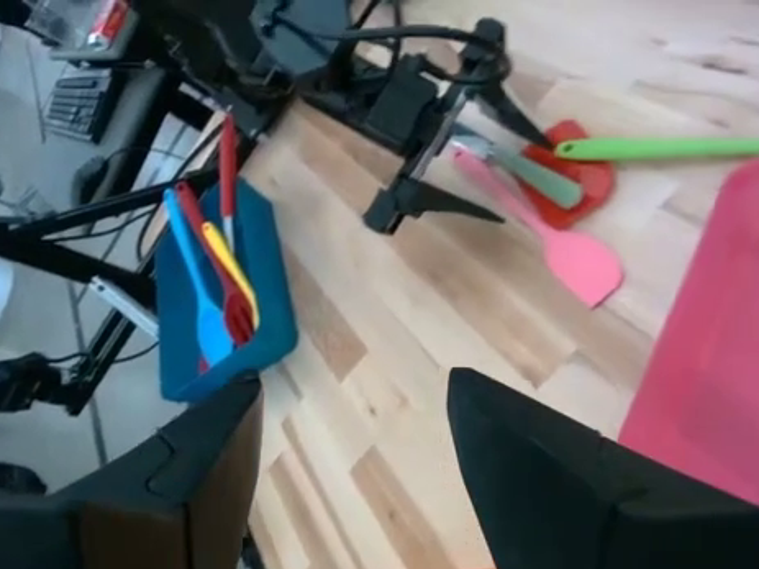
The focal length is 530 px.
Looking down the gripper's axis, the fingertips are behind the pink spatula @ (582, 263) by 287 millimeters.
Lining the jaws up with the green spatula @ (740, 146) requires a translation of 272 millimeters right and 27 millimeters up.
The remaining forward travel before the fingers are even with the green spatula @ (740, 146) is 262 millimeters.
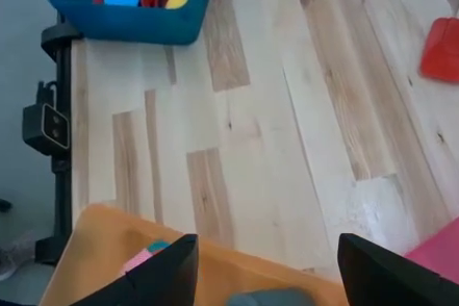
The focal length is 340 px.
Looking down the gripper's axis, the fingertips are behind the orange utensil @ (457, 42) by 327 millimeters.
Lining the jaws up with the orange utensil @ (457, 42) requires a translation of 243 millimeters right and 79 millimeters up.
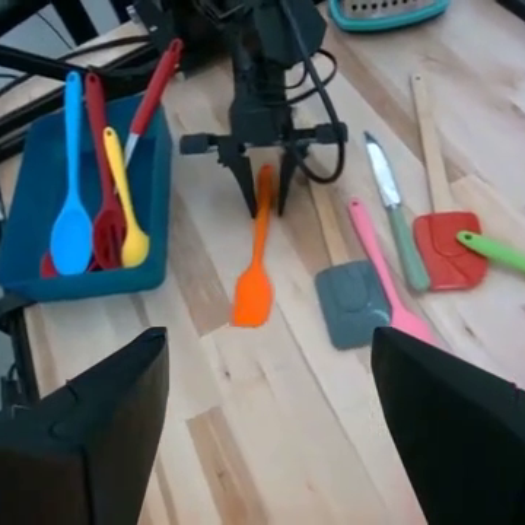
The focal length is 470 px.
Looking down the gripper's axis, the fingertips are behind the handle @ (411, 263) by 346 millimeters.
